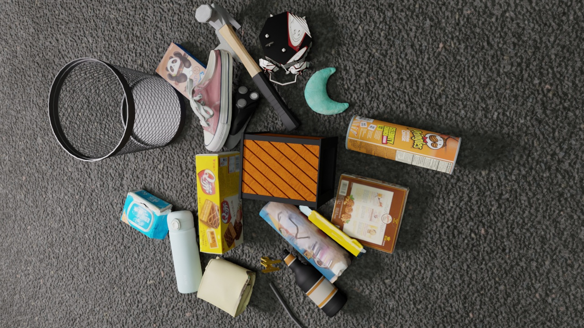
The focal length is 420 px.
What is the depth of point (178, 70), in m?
1.015
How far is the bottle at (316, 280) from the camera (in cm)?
96.2
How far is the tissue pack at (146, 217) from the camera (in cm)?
110.1
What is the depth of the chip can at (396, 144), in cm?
85.4
